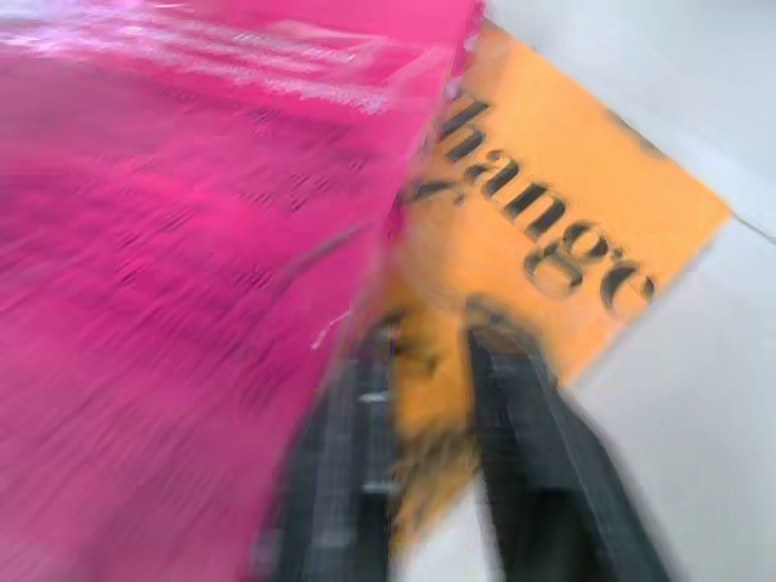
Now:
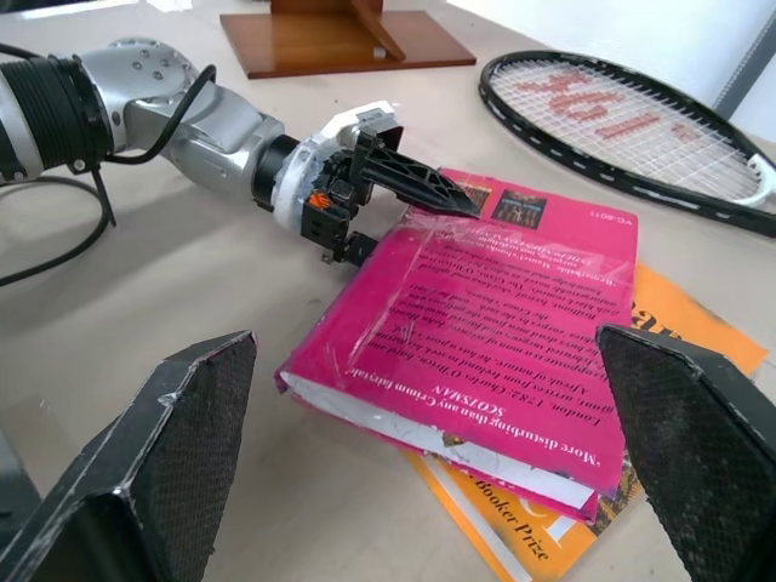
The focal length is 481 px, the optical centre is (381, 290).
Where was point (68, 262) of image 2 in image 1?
out of view
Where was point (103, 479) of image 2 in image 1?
on the gripper
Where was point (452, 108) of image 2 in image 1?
out of view
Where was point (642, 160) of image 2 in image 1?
out of view
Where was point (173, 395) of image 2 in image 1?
on the gripper
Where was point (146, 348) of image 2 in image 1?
out of view
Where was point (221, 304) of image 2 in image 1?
out of view
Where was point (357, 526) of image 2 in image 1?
out of view
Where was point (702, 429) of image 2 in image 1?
on the gripper
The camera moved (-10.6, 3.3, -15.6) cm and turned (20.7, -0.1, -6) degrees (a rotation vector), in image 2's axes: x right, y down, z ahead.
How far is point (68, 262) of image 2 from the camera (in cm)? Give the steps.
Match in image 1: out of view, so can't triangulate
Depth ≈ 30.7 cm
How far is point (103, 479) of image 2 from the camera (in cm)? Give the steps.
Match in image 1: it moves with the camera, so can't triangulate
Depth ≈ 5.7 cm
